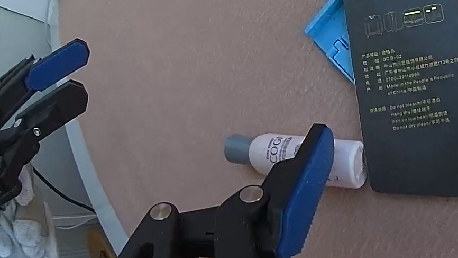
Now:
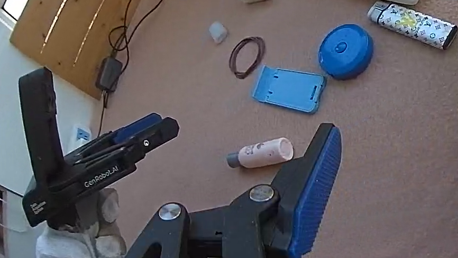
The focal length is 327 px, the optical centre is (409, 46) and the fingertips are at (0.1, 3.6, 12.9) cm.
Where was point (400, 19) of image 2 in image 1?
out of view
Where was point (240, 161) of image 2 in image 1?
[251, 161]
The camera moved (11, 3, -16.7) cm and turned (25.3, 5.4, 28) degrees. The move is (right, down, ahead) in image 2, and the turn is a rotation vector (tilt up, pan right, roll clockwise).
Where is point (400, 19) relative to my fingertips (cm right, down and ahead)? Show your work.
In image 1: out of view, so can't triangulate
Depth by eye ≈ 27.4 cm
Right of the camera = (x - centre x) * depth / focal length = (400 - 409) * 27.4 / 327 = -0.8 cm
Down from the camera = (y - centre y) * depth / focal length = (19 - 46) * 27.4 / 327 = -2.3 cm
Offset = (right, down, depth) - fingertips = (-0.8, -2.3, 27.4) - (0.1, 3.6, 12.9) = (-0.9, -5.9, 14.5) cm
Is that point where the fingertips would close? no
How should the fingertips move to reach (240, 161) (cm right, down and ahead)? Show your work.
In image 1: (251, 161)
Lens distortion: noticeable, but triangulation still works here
With the camera's turn undone = (251, 161) rotated by (-25.3, -5.4, -28) degrees = (291, 493)
Parallax in y = 493 - 161 = 332 px
Pixels from centre = 493 - 46 = 447 px
Depth = (focal length * move down - pixels from centre * move ahead) / parallax = (327 * 3 - 447 * (-16.7)) / 332 = (981 - (-7464.9)) / 332 = 8445.9 / 332 = 25.4 cm
Right of the camera ≈ -15.3 cm
Down from the camera ≈ 10.4 cm
Offset = (right, down, depth) - fingertips = (-15.3, 10.4, 25.4) - (0.1, 3.6, 12.9) = (-15.4, 6.8, 12.5) cm
Is that point where the fingertips would close? no
